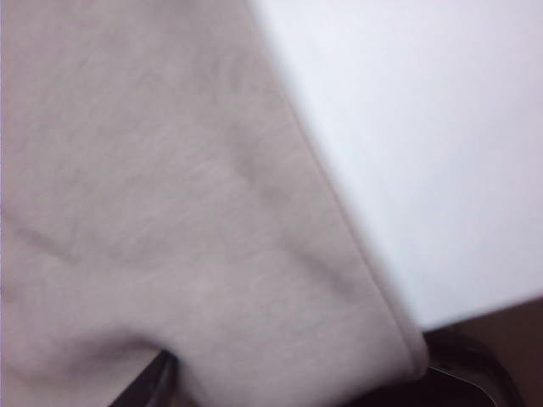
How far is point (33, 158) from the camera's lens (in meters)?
0.121

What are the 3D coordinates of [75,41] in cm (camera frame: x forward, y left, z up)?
(10.9, 5.7, 4.5)

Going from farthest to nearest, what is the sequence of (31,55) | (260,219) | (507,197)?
1. (31,55)
2. (260,219)
3. (507,197)

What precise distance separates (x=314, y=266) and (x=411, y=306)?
20mm

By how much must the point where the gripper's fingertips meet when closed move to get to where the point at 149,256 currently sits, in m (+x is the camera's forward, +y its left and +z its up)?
(0.004, 0.024, 0.023)

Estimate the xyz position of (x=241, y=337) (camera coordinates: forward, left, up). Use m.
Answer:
(0.085, 0.008, -0.030)

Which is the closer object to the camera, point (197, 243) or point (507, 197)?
point (507, 197)

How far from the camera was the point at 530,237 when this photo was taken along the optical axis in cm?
6.5

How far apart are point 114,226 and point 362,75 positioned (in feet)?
0.248

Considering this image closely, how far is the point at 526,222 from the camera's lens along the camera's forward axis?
6.4cm

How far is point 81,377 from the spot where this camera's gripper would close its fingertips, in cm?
5.6

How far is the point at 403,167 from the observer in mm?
72

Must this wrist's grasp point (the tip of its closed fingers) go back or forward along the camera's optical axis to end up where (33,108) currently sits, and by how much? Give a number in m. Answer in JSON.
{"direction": "forward", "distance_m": 0.024}

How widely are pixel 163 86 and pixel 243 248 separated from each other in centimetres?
4.5

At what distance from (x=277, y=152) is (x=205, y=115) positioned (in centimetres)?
2.1

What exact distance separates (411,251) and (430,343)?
1.9 centimetres

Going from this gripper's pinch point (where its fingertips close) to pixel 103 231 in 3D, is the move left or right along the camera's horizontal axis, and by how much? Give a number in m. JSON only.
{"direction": "left", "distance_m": 0.040}

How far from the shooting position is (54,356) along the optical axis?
0.388ft

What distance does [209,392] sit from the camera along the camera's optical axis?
8.9 centimetres

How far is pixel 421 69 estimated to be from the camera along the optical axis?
7.0 centimetres

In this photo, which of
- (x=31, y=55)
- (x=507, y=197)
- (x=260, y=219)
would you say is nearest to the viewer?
(x=507, y=197)

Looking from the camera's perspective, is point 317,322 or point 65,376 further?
point 65,376

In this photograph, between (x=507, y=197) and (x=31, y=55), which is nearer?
(x=507, y=197)

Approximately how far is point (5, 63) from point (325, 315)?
0.420 feet

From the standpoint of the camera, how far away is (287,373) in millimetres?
81

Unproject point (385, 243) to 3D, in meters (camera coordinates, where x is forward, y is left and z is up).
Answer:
(0.074, -0.021, -0.008)

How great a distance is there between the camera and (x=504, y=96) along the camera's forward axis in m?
0.064
